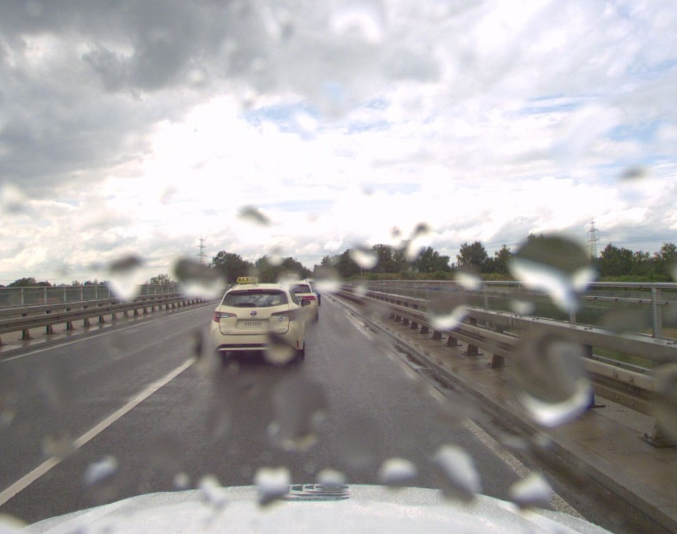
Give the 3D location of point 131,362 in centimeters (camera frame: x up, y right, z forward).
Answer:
(-178, -392, 1015)

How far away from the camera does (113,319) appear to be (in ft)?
66.5

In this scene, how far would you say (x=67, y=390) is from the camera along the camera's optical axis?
7464 millimetres

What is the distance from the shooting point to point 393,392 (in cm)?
725

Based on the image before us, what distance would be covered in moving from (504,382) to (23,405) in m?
6.07

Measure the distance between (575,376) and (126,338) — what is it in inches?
466

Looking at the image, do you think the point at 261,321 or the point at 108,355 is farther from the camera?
the point at 108,355

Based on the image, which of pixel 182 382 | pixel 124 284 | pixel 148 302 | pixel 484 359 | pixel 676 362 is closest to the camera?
pixel 676 362

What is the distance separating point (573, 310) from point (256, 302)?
5.40m

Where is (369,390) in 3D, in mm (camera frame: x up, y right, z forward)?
(-1618, 392, 7336)

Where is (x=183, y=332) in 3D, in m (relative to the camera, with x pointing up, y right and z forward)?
(-1.91, -4.54, 15.79)

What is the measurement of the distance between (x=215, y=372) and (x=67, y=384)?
2364 millimetres

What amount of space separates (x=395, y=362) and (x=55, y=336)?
377 inches

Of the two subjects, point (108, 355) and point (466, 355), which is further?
point (108, 355)

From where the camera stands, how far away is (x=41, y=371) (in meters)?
8.91

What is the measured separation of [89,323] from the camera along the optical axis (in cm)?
1769

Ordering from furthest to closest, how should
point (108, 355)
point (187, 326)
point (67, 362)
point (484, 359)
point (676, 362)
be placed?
point (187, 326) > point (108, 355) > point (67, 362) > point (484, 359) > point (676, 362)

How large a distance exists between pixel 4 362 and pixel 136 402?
529cm

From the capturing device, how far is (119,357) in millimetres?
10648

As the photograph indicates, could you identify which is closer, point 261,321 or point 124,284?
point 261,321

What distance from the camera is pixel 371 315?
21.2 meters

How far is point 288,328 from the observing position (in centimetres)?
968

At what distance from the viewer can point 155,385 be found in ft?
25.5
